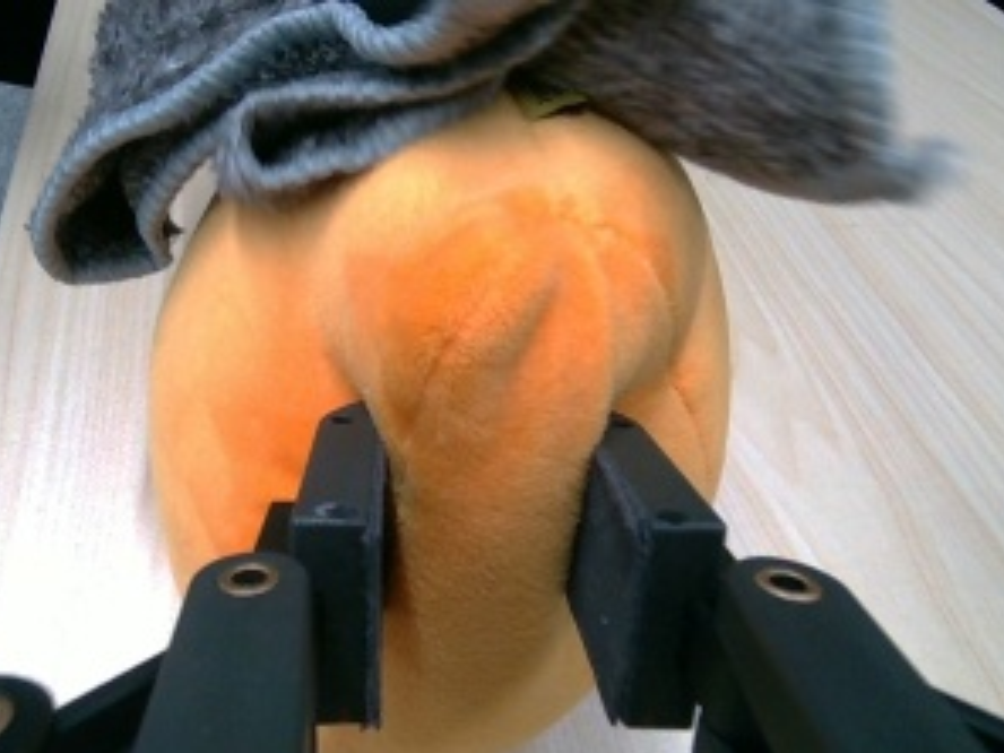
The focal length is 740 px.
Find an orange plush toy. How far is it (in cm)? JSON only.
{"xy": [476, 290], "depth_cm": 8.0}
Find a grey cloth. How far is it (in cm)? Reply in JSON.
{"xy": [283, 89], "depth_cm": 8.8}
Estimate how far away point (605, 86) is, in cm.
8.7
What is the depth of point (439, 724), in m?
0.096
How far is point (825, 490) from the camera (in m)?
0.218
